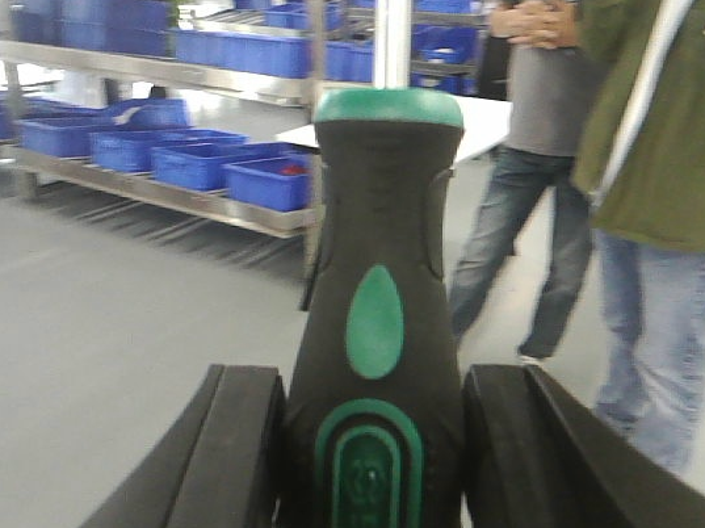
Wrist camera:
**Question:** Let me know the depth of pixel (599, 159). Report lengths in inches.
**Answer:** 55 in

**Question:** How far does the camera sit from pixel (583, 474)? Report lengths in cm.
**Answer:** 8 cm

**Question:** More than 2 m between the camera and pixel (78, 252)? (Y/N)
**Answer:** Y

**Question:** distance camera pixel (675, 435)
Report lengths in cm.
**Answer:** 147 cm

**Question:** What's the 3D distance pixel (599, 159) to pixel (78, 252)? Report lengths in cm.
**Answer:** 243 cm

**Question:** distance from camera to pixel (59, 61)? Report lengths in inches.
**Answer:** 114 in

